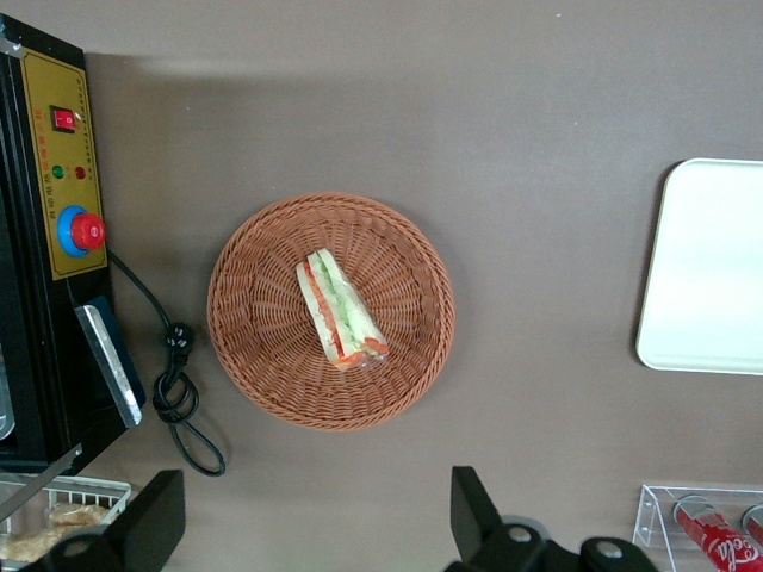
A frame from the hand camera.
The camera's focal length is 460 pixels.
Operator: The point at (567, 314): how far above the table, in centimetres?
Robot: 0.0
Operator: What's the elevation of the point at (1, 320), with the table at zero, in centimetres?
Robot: 14.9
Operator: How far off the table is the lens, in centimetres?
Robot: 57.9
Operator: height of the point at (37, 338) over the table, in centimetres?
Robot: 14.2
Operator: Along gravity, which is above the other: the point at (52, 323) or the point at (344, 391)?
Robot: point at (52, 323)
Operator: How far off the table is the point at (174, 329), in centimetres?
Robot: 3.2
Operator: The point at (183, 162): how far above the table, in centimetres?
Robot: 0.0
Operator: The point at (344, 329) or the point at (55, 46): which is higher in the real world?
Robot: point at (344, 329)
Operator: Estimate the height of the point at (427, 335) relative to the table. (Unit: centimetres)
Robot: 3.2
